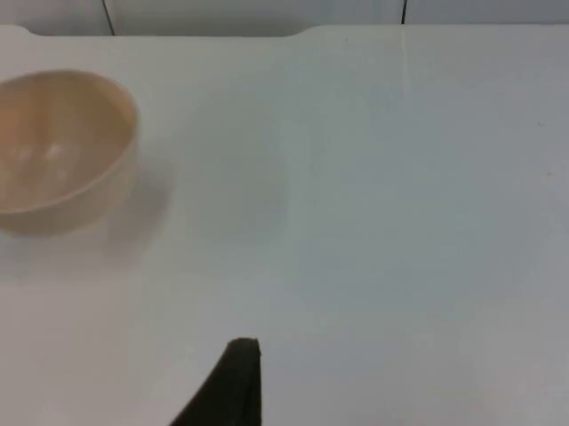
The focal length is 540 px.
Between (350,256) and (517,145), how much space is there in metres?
0.226

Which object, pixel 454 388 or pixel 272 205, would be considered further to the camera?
pixel 272 205

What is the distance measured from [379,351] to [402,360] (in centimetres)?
1.8

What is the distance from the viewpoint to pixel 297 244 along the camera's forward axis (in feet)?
1.598

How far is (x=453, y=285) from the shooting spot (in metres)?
0.450

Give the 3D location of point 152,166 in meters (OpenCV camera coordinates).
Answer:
(-0.136, -0.065, 0.563)

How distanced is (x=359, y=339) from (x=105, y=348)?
20.0 centimetres

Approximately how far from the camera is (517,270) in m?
0.457

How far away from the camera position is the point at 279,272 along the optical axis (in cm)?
46.7

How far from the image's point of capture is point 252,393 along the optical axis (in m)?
0.096

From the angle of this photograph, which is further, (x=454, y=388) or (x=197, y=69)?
(x=197, y=69)

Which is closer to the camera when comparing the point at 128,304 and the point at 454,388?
the point at 454,388

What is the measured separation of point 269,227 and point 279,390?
0.519ft

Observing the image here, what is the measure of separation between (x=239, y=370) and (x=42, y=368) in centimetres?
37.6

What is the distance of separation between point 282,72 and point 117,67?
0.678 feet

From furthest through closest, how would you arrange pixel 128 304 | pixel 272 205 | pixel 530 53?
pixel 530 53, pixel 272 205, pixel 128 304

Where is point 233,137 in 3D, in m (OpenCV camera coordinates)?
(-0.054, -0.099, 0.588)

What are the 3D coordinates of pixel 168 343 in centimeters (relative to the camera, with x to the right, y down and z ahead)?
(-9.1, 9.1, 42.9)

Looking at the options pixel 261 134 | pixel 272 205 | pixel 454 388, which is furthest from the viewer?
pixel 261 134

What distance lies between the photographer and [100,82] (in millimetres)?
453

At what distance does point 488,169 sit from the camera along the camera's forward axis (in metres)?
0.535

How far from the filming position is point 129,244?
497 mm

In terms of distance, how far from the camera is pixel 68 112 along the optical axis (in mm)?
477
